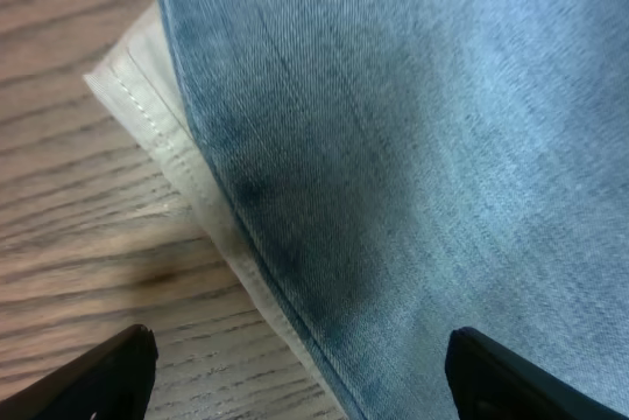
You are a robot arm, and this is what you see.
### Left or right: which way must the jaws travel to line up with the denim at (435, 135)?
I'd say right.

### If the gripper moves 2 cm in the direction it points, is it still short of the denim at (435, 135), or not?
yes

